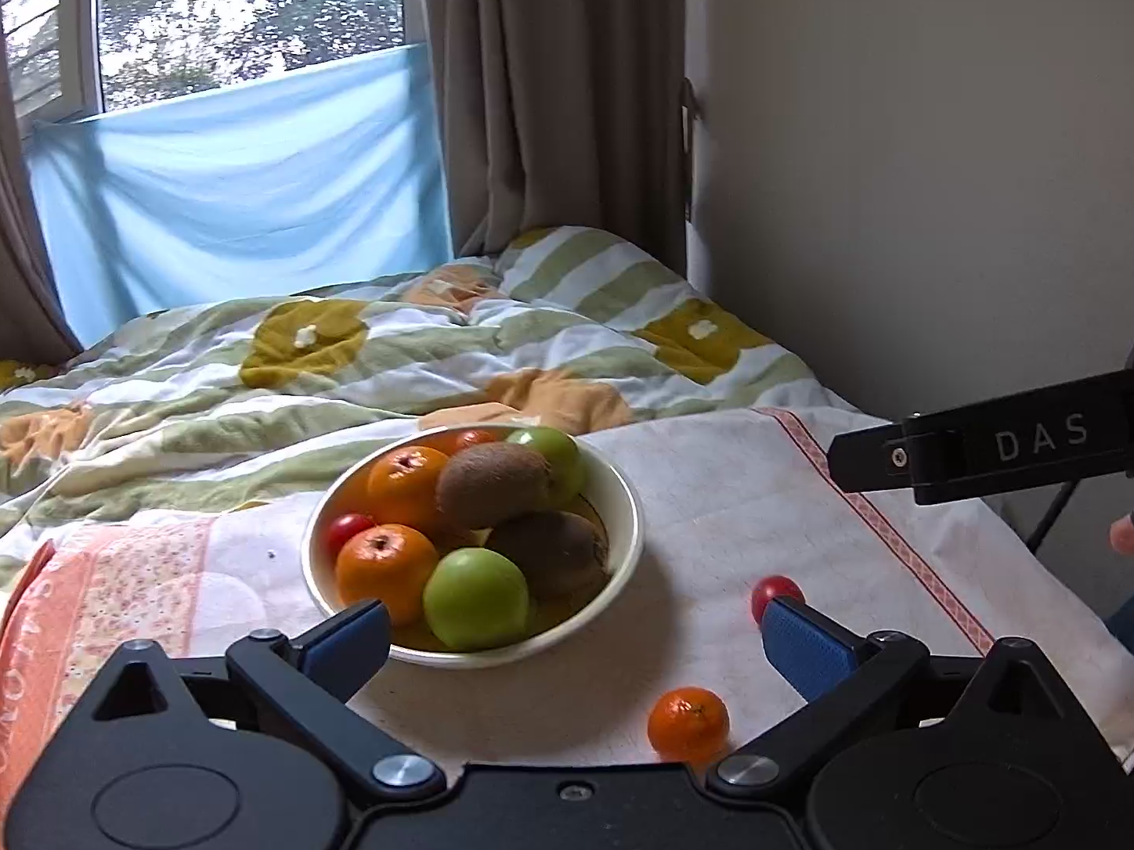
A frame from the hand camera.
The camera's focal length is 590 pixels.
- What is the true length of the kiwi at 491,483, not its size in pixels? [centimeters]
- 6.4 cm
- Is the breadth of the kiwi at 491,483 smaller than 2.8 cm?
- no
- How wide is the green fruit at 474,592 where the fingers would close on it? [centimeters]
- 5.1 cm
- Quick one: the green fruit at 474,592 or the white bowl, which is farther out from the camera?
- the white bowl
